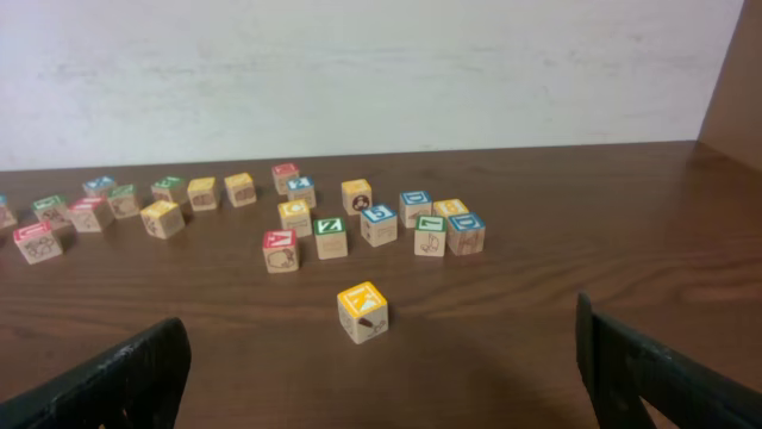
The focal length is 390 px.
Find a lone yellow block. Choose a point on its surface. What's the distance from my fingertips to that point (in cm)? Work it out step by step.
Where the fingertips would meet: at (376, 354), depth: about 9.5 cm
Lone yellow block: at (363, 309), depth: about 29.1 cm
Ahead = object depth - fingertip depth = 29.1 - 9.5 = 19.6 cm
Right of the fingertips: about -1.0 cm
Down from the fingertips: about 3.8 cm
Straight-line distance = sqrt(ahead^2 + right^2 + down^2) = sqrt(19.6^2 + (-1.0)^2 + 3.8^2) = 20.0 cm
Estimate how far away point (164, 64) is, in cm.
54.1
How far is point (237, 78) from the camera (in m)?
0.555
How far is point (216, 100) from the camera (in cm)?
56.9
